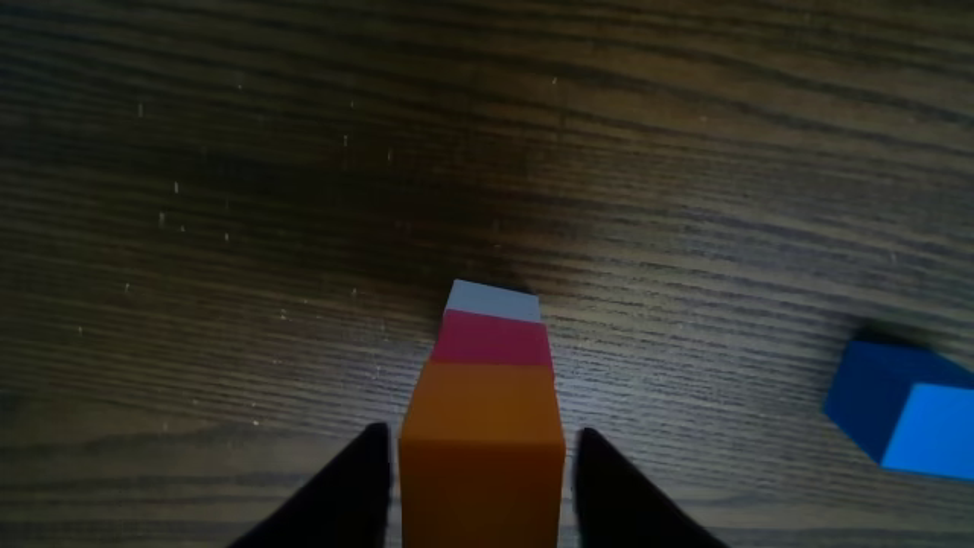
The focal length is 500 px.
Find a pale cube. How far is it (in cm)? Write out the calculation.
Pixel: (493, 299)
Edge pixels: (449, 294), (540, 308)
Size in pixels = √((540 - 449)² + (308 - 294)²) = 92 px
Actual size ≈ 2.5 cm
Distance from the camera = focal length · actual size / size in pixels = 500 · 2.5 / 92 = 13.6 cm
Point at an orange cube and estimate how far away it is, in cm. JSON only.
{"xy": [480, 442], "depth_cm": 7.6}
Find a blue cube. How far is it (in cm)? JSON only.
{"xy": [906, 411], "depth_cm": 12.6}
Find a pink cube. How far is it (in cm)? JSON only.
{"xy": [490, 338], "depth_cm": 11.3}
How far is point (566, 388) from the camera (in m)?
0.158
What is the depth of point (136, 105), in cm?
14.0
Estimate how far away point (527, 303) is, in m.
0.140
